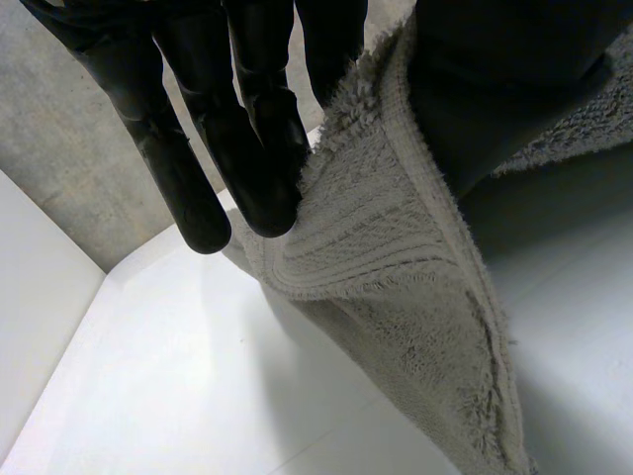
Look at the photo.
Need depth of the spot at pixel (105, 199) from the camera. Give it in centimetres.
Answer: Approx. 60.6 centimetres.
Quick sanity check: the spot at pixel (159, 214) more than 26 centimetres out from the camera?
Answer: Yes.
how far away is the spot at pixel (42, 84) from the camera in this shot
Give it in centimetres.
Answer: Approx. 53.5 centimetres.
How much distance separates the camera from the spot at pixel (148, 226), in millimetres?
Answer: Approx. 637 millimetres.
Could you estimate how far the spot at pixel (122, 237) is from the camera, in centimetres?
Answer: Approx. 63.2 centimetres.
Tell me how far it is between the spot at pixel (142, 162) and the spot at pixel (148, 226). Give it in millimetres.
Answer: Approx. 104 millimetres.
